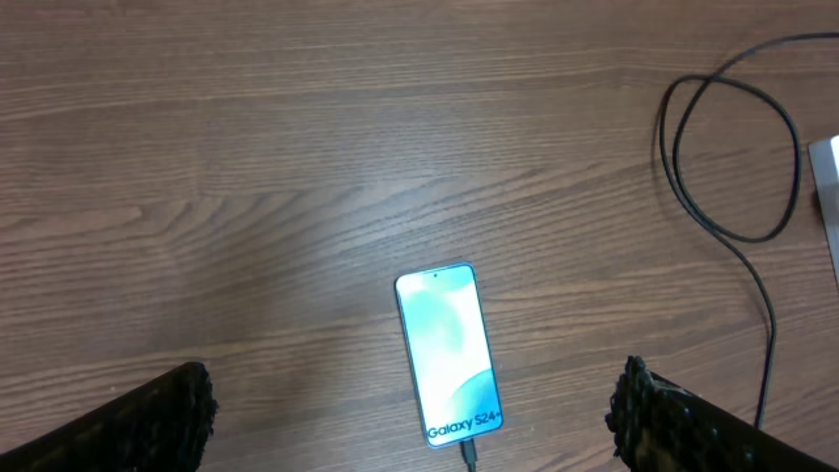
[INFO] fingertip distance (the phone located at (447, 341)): 30 cm.
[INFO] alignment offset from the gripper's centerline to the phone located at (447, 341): 3 cm right and 19 cm down.
